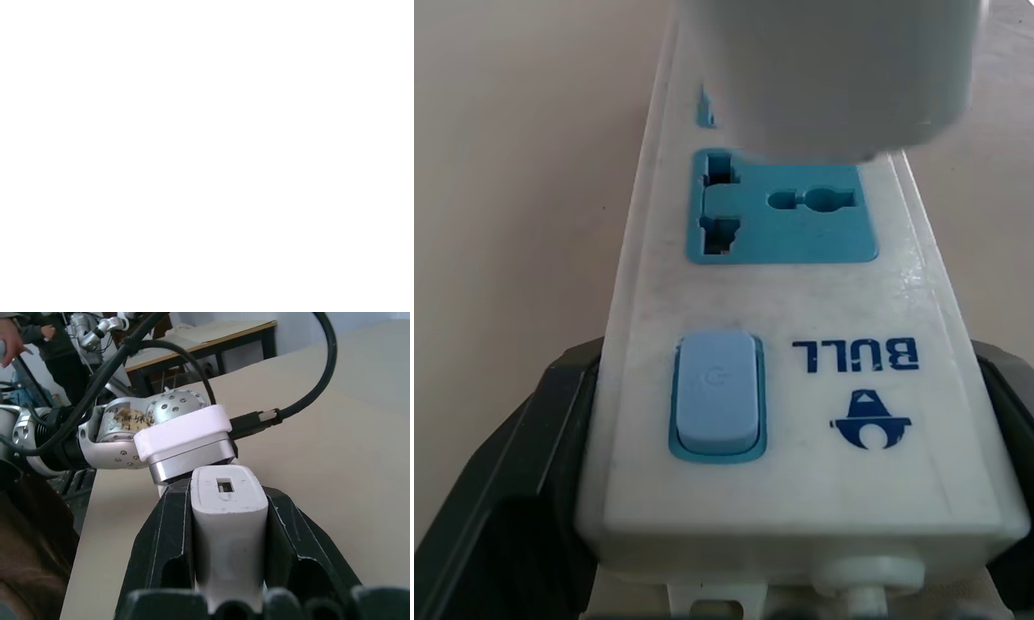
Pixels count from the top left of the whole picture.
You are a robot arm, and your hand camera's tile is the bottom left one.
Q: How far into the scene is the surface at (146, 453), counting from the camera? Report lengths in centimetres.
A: roughly 12.2 centimetres
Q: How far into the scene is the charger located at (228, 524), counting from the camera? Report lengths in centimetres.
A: roughly 6.8 centimetres
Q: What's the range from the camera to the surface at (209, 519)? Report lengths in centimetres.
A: roughly 6.7 centimetres
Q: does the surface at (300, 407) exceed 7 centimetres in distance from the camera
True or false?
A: true
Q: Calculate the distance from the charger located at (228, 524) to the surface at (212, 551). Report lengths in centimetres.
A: roughly 1.0 centimetres
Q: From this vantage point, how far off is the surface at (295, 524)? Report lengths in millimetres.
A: roughly 65 millimetres
